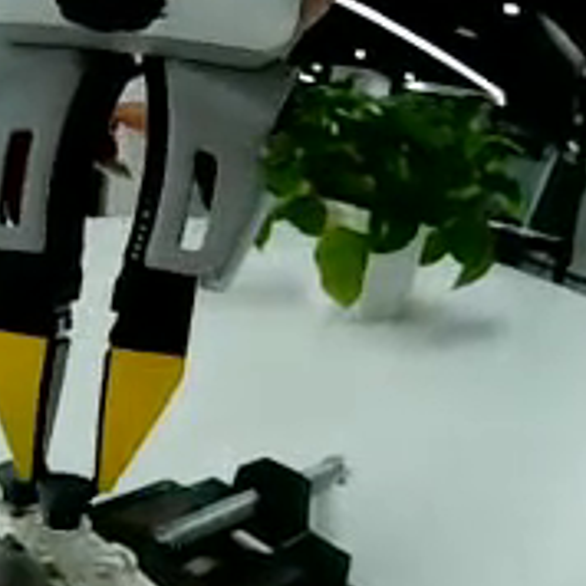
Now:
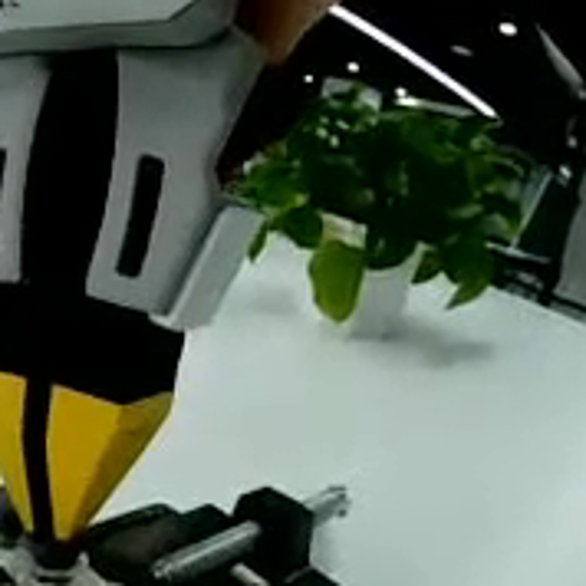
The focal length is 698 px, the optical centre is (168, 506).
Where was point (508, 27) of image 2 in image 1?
[512, 8]
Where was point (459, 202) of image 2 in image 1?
[459, 184]
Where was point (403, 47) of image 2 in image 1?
[409, 32]
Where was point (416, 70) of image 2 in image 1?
[422, 55]
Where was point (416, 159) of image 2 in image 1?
[414, 143]
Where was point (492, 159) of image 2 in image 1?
[490, 140]
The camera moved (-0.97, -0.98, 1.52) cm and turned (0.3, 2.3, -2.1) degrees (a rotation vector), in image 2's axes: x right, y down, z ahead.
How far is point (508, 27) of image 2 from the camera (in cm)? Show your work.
In image 1: (512, 8)
Lens distortion: too large to triangulate
Depth by eye ≈ 387.1 cm
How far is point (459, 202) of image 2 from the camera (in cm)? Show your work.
In image 1: (459, 184)
Lens distortion: too large to triangulate
Depth by eye ≈ 64.2 cm
